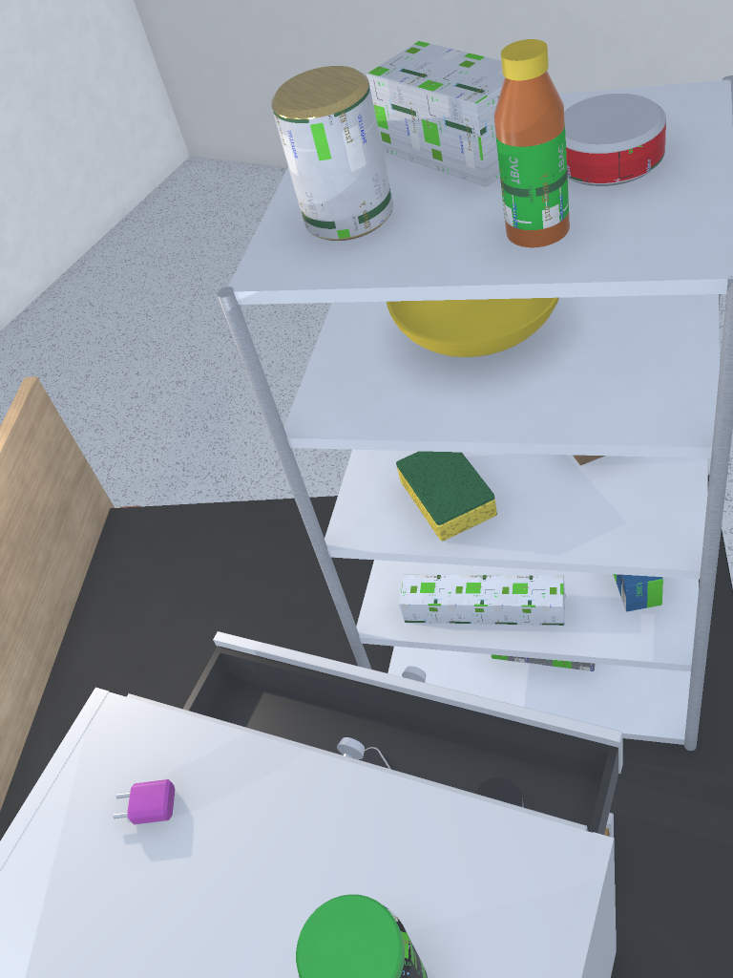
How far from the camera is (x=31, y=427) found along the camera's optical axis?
136.1 centimetres

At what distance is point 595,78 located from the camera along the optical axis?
304.8 cm

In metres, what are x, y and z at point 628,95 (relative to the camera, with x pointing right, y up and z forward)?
(0.207, 0.311, 0.758)

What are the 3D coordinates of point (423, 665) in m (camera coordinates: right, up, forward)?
(0.074, -0.229, 1.247)

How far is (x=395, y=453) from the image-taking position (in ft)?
3.46

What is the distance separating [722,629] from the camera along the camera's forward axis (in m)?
1.21

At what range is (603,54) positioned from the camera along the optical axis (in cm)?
297.8

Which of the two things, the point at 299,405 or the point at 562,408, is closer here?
the point at 562,408

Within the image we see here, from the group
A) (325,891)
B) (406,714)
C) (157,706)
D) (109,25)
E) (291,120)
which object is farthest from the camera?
(109,25)

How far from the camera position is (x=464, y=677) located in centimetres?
122.3

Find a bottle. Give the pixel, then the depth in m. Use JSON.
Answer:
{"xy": [532, 148], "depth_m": 0.649}

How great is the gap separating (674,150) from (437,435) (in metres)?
0.29

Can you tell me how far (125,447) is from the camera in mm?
2992

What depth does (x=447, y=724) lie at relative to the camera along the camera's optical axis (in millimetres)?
1047

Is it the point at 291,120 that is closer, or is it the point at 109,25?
the point at 291,120

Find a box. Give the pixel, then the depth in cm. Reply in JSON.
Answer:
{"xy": [440, 110], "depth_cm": 75.7}

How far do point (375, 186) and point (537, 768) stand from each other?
624mm

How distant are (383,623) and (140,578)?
1.670 ft

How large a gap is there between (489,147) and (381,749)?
2.120 feet
